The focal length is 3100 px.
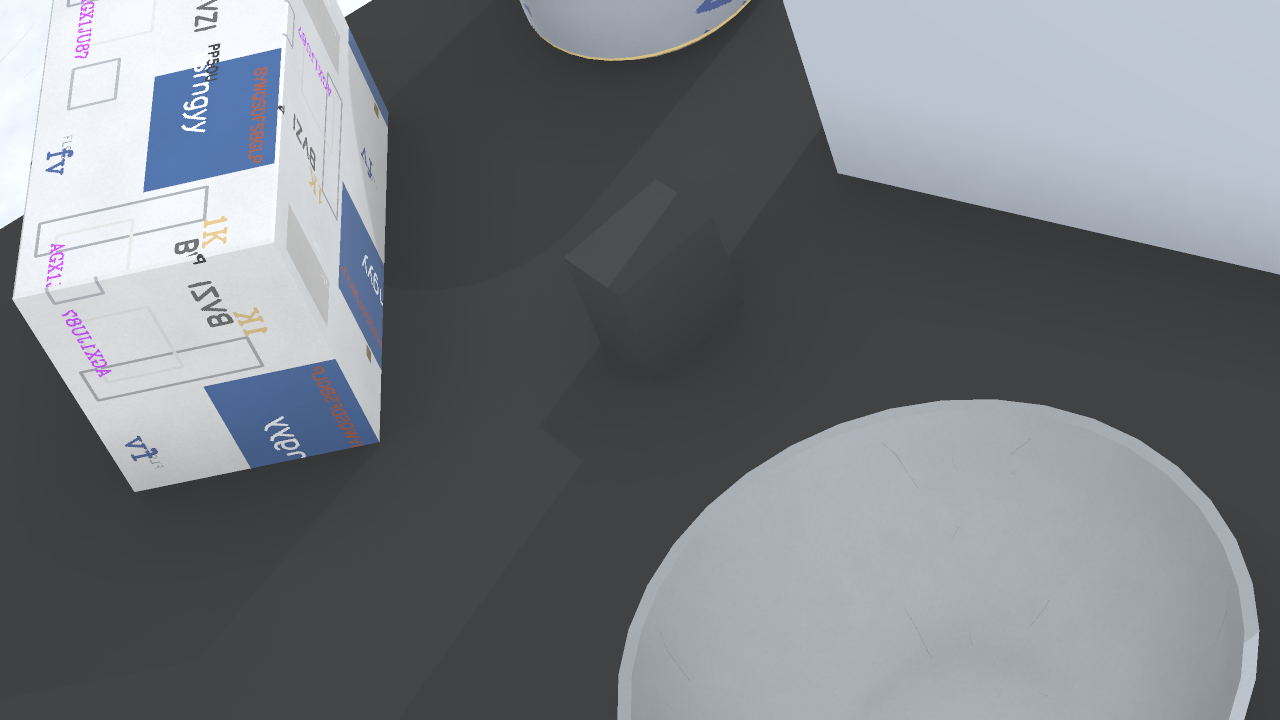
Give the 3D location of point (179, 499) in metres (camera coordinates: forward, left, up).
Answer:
(0.796, 0.118, -0.036)

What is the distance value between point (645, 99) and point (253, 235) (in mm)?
150

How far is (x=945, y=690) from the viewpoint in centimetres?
69.1

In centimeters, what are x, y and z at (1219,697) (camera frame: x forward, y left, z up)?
(64.3, -12.0, -7.0)

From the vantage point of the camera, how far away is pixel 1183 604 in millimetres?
666

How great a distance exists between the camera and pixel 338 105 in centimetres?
81.7

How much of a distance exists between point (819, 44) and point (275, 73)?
0.135m

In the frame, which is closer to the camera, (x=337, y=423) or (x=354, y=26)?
(x=337, y=423)

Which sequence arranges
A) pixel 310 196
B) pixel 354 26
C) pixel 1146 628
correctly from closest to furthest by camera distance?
pixel 1146 628
pixel 310 196
pixel 354 26

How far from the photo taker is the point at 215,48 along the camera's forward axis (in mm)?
783

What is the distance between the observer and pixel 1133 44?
0.708 m

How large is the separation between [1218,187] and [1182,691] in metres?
0.134

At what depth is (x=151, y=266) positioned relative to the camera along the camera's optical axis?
2.421 ft

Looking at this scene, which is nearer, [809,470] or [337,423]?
[809,470]

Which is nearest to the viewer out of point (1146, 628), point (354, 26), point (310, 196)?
point (1146, 628)

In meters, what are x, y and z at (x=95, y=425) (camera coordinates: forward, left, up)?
(0.780, 0.137, -0.016)

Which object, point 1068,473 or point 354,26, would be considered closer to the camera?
point 1068,473

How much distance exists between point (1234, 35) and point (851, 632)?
159 mm

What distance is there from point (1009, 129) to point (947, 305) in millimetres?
47

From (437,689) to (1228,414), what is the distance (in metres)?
0.197

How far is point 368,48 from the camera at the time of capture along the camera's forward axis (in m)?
0.890

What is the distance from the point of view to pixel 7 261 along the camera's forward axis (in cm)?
87.2

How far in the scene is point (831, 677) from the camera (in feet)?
2.294
